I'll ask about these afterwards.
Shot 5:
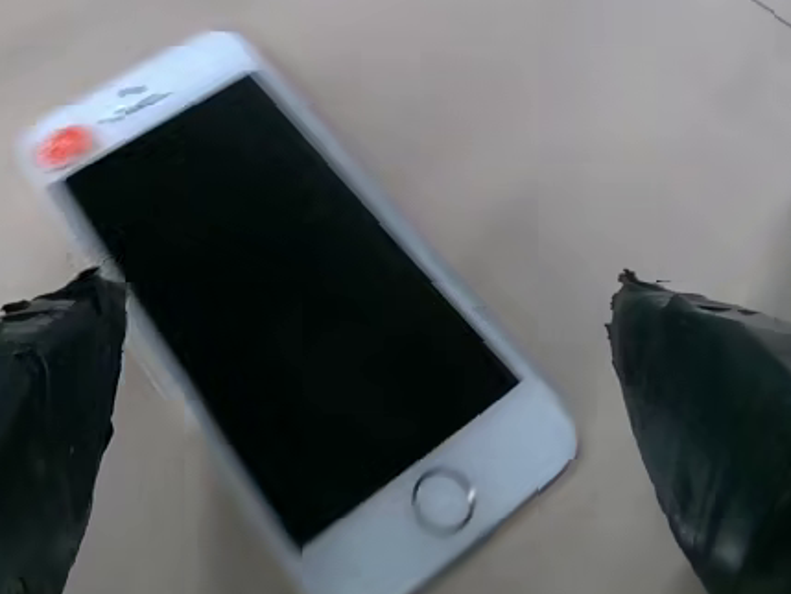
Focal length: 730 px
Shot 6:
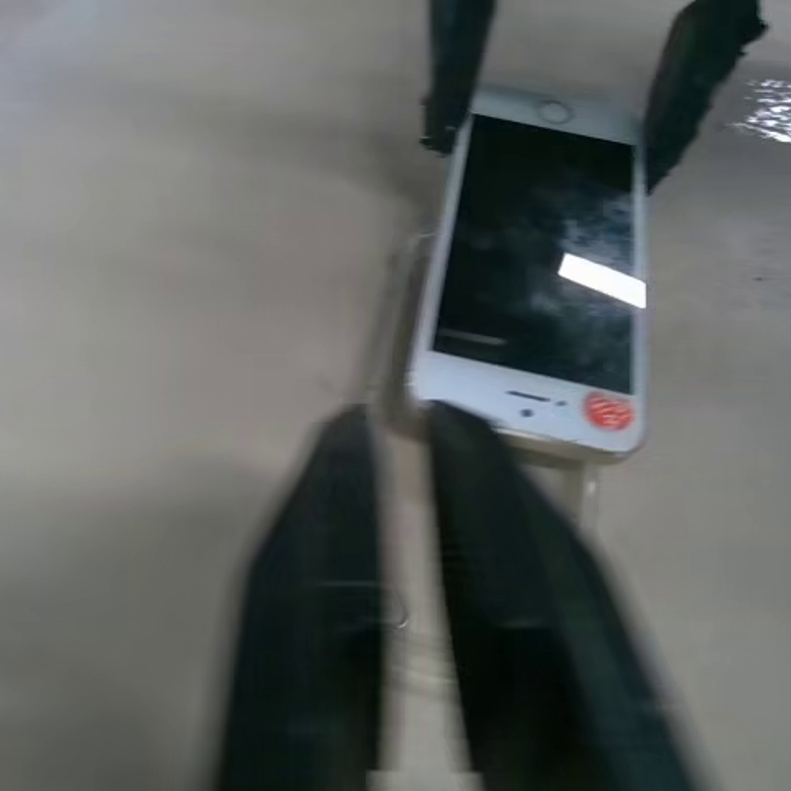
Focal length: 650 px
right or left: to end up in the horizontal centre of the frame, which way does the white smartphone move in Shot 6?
left
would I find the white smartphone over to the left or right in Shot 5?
left
